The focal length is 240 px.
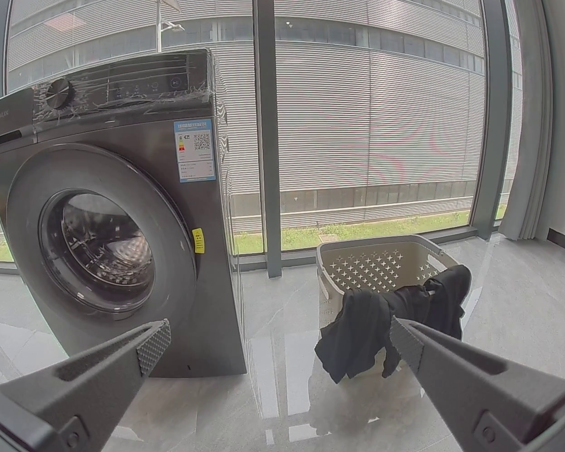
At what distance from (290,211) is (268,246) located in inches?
9.18

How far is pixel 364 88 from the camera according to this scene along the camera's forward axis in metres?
1.00

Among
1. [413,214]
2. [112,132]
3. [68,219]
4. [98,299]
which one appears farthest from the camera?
[413,214]

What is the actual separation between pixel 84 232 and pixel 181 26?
36.54 inches

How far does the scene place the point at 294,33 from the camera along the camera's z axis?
2.764 ft

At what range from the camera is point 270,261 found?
1102 millimetres

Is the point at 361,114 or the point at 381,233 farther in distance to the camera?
the point at 381,233

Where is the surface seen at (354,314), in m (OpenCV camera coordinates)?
(0.149, 0.186, 0.467)

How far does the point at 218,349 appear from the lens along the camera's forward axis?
58.6 cm

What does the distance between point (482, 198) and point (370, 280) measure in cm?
126.6

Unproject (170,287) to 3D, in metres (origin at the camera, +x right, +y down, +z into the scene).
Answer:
(-0.223, 0.127, 0.440)

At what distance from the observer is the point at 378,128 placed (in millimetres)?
1093

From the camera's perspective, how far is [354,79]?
0.97 m

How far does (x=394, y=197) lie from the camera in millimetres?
1276

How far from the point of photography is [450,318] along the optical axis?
499 millimetres

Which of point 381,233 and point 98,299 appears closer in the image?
point 98,299

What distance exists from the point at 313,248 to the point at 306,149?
539mm

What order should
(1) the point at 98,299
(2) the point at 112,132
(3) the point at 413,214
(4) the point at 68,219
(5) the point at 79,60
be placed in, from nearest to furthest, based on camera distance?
(2) the point at 112,132 → (4) the point at 68,219 → (1) the point at 98,299 → (5) the point at 79,60 → (3) the point at 413,214

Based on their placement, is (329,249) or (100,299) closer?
(100,299)

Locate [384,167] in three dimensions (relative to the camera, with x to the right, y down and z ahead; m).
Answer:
(0.552, -0.307, 1.188)

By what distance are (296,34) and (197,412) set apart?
143.9cm

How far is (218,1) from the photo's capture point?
72.7cm

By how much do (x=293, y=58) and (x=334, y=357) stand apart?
1.11 m
